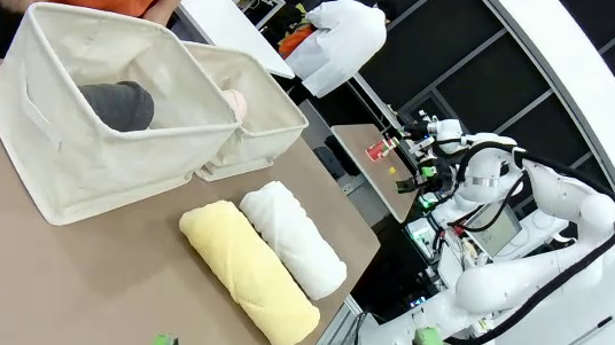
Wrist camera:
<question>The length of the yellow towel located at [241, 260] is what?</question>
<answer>214 millimetres</answer>
